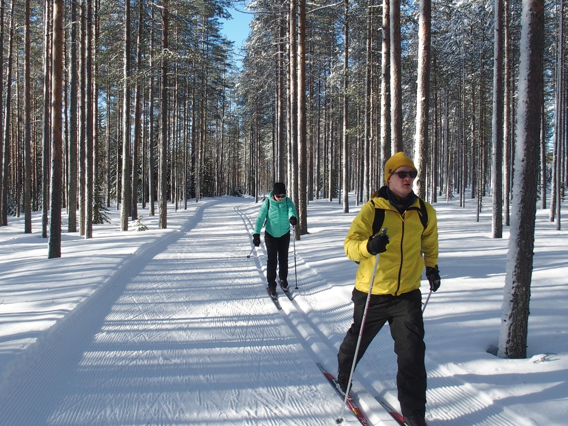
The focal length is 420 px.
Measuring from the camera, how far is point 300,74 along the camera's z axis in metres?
14.1

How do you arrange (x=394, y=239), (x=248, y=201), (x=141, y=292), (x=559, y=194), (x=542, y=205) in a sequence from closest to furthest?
(x=394, y=239) → (x=141, y=292) → (x=559, y=194) → (x=542, y=205) → (x=248, y=201)

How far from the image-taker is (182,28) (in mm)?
21186

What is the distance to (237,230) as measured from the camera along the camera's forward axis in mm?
17563

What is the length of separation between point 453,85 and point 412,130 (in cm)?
1348

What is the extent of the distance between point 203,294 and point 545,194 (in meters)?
24.7

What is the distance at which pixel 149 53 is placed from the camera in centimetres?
1892

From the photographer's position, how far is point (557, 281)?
7293 millimetres

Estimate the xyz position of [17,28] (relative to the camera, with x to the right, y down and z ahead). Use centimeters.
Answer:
(-1285, -891, 1911)

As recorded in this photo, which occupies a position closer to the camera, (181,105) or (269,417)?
(269,417)

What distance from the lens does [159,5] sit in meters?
16.3

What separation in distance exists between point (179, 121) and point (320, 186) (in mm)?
21296

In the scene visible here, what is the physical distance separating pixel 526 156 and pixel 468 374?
92.7 inches

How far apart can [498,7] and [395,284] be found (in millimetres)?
13365

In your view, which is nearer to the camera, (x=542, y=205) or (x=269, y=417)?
(x=269, y=417)

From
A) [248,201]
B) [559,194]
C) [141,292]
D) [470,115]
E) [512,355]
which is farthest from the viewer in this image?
[248,201]

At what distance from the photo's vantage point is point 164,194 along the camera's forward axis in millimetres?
16824

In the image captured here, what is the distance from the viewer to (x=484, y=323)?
5677mm

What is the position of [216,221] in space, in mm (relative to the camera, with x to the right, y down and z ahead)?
(-3531, 426, 21703)

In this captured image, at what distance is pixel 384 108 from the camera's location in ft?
35.1

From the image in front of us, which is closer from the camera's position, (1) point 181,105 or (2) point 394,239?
(2) point 394,239

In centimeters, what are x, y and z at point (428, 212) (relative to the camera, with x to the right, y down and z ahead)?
(120, -1, 362)

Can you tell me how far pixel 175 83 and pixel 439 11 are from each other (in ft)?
47.2
